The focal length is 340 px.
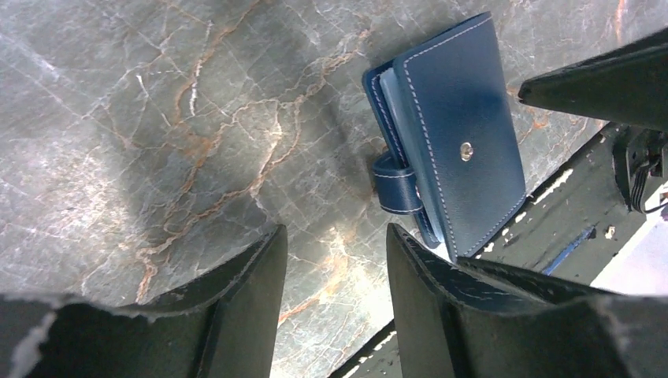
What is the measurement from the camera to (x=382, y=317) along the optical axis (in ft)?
0.628

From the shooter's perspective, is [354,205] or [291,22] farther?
[354,205]

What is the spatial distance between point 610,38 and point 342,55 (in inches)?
8.63

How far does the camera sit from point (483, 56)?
0.522ft

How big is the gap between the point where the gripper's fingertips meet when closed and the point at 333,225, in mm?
16

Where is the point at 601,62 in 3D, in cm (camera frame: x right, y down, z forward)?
(10.6, -5.2, 13.6)

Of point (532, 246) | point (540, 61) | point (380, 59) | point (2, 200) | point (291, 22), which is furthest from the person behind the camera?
point (532, 246)

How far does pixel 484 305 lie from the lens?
0.220ft

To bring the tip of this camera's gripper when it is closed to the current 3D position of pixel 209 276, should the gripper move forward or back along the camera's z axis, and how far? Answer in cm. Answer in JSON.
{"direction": "back", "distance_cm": 5.8}

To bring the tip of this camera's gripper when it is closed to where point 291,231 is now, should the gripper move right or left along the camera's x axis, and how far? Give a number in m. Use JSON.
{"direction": "left", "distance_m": 0.020}

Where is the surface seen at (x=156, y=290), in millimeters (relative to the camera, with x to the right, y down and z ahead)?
(-72, 40, 133)

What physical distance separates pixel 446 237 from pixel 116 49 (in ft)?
0.502

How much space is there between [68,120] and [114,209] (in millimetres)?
33

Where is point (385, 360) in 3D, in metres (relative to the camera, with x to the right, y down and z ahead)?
(0.027, 0.100, 0.199)

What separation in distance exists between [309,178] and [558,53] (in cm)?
18.7

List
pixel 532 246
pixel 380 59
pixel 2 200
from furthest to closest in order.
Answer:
1. pixel 532 246
2. pixel 380 59
3. pixel 2 200

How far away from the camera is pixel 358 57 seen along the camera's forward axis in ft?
0.506

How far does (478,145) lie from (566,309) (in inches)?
5.51

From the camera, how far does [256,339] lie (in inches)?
3.68

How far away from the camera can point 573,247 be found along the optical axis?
26.7 centimetres

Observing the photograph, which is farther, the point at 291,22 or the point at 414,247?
the point at 291,22

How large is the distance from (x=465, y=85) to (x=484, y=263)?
79 mm

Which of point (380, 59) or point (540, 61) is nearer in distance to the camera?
point (380, 59)

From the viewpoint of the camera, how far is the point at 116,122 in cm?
11.7

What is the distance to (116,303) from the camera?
12.8cm

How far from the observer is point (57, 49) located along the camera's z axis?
0.348 ft

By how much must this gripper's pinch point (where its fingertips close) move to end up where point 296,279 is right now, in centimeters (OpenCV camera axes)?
(-1.8, 2.4, 1.2)
